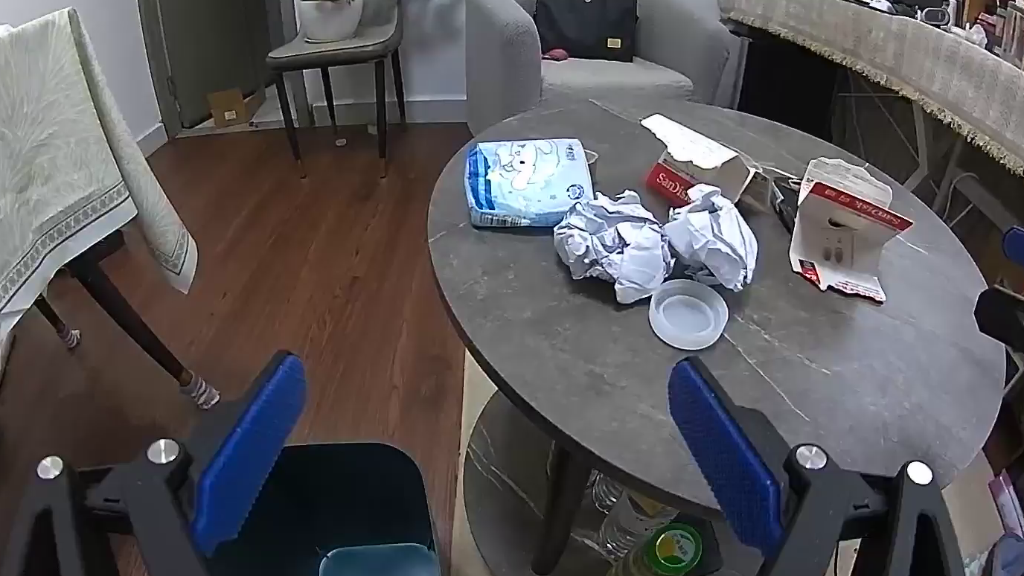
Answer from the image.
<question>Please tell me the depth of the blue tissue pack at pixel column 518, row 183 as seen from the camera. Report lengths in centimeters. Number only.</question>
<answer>28.2</answer>
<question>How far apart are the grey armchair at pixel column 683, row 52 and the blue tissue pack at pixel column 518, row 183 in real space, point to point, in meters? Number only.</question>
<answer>1.168</answer>
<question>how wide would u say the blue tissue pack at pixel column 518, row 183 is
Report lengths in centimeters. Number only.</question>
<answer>7.8</answer>
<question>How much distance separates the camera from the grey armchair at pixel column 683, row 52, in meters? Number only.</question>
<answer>1.181</answer>
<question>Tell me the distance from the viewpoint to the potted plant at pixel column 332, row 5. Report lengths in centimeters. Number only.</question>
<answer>124.7</answer>
